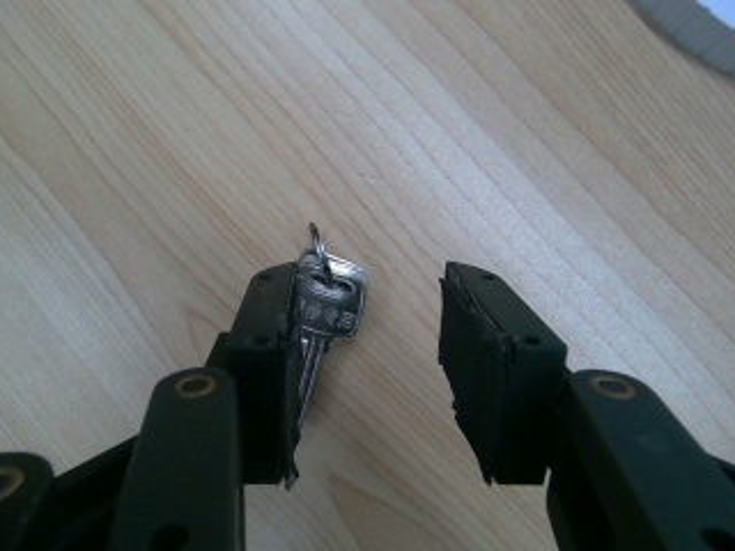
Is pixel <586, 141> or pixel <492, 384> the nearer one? Pixel <492, 384>.
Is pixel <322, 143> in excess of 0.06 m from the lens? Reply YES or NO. YES.
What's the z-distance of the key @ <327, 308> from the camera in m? Roughly 0.149 m.
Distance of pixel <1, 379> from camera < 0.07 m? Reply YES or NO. NO.
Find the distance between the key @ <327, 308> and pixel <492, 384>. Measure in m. Roughly 0.078 m.
